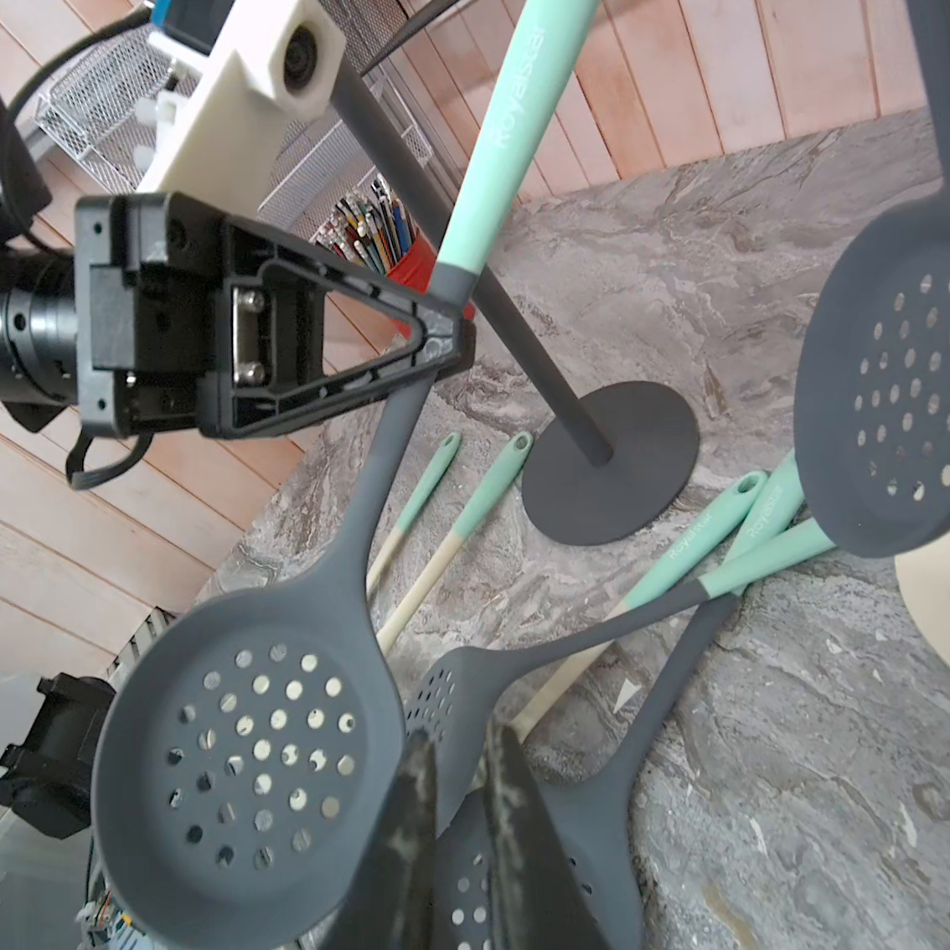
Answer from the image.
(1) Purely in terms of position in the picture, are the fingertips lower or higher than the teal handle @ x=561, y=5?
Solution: lower
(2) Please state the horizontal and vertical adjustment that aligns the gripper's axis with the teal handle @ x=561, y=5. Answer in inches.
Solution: 1.0in right, then 4.7in up
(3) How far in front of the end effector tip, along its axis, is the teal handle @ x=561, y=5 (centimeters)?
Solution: roughly 13.2cm
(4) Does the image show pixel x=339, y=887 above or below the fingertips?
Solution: below
